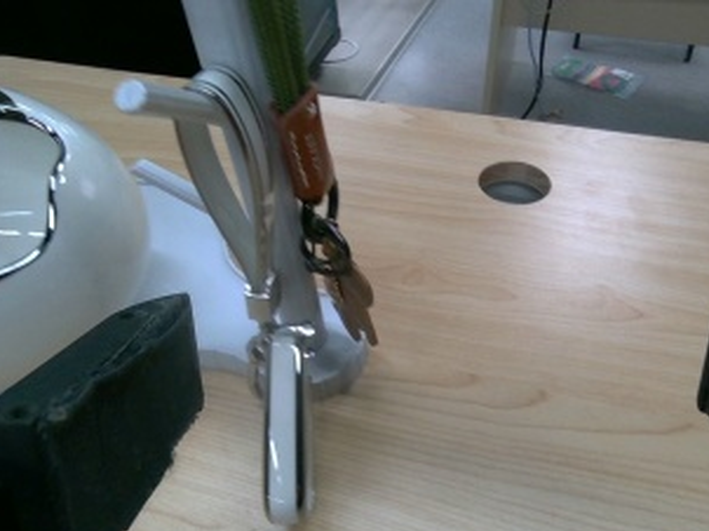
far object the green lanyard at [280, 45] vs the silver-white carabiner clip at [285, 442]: the silver-white carabiner clip
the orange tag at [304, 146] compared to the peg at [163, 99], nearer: the peg
